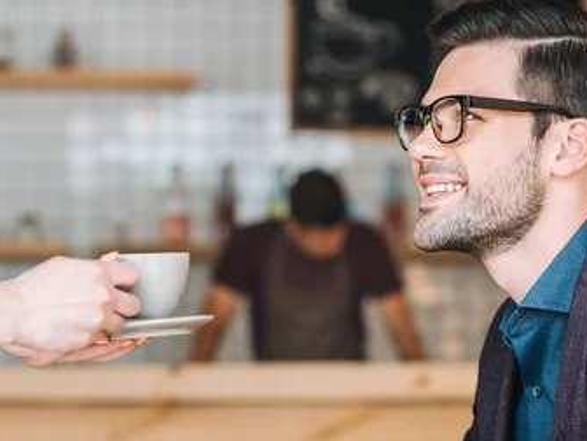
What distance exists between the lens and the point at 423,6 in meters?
5.79

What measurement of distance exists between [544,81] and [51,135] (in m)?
4.12

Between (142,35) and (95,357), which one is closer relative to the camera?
(95,357)

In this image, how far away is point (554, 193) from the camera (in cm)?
175

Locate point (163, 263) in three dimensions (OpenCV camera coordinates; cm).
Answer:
(-12, 4, 138)

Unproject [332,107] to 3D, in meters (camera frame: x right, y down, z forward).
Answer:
(0.16, -0.45, 5.74)

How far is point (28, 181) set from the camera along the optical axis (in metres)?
5.64

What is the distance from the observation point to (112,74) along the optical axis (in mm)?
5493

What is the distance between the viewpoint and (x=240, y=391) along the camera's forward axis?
145 inches

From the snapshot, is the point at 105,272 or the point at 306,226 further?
the point at 306,226

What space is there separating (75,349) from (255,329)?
150 inches

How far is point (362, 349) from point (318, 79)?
3.91 feet

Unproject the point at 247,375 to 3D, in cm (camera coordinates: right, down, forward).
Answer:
(-12, 40, 369)

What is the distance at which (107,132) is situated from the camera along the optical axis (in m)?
5.68

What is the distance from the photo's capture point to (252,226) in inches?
198

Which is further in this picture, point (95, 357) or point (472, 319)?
point (472, 319)

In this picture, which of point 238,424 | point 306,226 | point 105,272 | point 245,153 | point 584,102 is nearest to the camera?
point 105,272

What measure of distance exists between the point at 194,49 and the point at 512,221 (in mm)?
4089

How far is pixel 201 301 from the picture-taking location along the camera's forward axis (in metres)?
5.57

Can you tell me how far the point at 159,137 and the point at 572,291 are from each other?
4.13 meters

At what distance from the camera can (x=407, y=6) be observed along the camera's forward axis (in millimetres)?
5783

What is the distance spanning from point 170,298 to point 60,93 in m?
4.39

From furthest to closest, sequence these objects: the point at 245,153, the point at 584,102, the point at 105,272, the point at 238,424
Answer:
the point at 245,153, the point at 238,424, the point at 584,102, the point at 105,272
